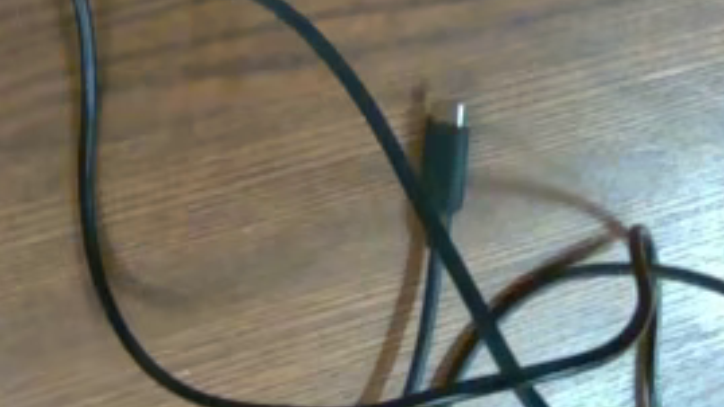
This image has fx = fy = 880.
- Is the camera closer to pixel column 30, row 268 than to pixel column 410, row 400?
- Yep
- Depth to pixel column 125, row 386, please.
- 23.1 cm
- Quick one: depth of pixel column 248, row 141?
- 22.7 cm
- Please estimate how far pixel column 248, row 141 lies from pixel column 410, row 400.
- 8.8 cm
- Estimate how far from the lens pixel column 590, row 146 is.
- 25.5 cm
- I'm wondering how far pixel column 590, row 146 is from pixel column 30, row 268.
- 15.6 cm
